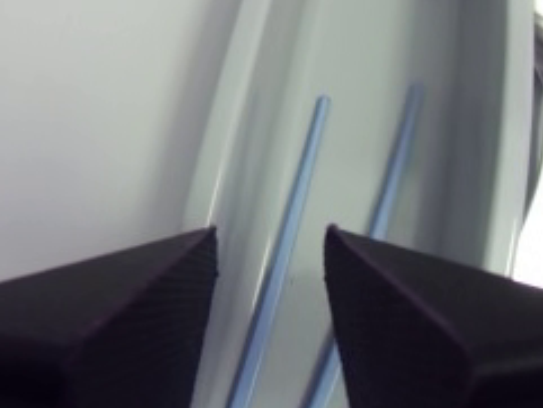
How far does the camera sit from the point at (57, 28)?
211 mm.
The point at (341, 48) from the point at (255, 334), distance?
116 mm.
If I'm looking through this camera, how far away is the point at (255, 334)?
179 mm.
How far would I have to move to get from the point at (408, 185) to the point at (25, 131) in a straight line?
159 mm.
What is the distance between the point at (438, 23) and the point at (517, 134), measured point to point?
84 mm.
